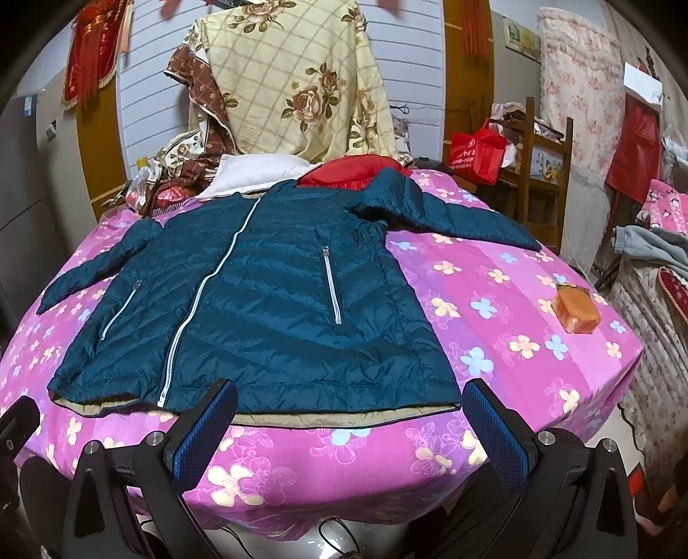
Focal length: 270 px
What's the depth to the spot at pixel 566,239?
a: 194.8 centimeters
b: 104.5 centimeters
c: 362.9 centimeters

b

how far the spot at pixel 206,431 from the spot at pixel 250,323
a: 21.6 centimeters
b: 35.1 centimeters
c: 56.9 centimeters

a

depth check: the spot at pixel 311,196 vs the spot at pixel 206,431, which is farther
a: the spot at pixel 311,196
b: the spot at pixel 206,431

a

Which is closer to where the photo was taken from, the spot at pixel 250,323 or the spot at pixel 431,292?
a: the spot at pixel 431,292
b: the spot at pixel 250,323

b

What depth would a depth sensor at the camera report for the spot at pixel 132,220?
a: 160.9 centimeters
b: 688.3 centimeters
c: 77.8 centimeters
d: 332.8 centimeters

c

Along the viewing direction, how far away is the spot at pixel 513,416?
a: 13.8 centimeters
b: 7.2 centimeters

b

